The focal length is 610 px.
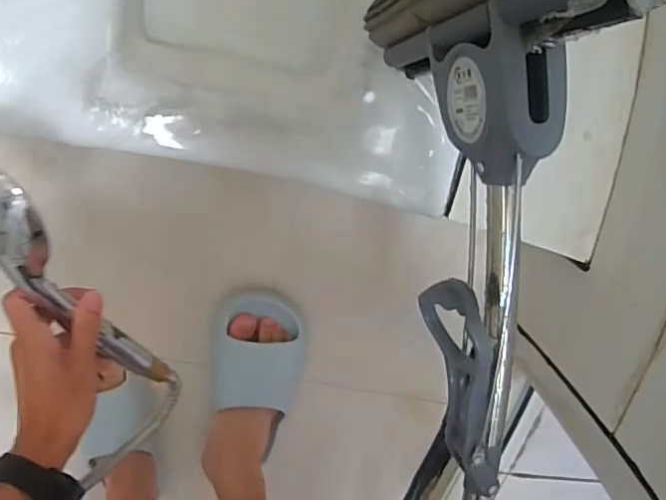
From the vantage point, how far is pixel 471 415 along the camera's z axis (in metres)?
0.360

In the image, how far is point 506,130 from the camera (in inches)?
12.47

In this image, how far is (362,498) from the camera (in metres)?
0.849

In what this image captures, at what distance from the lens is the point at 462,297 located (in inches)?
13.75

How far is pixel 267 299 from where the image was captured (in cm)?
69.5

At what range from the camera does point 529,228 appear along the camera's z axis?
1.989ft

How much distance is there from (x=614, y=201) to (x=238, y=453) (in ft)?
1.631

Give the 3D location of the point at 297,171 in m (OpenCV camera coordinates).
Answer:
(-0.029, -0.066, 0.523)

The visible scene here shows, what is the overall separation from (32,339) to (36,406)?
0.049 metres

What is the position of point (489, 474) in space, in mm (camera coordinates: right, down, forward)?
(109, 136, 372)

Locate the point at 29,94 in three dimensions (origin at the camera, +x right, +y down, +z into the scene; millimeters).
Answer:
(-238, -136, 448)

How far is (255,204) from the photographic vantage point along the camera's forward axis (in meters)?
0.663

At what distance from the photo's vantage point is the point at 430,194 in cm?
55.3

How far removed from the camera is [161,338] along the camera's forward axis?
27.23 inches
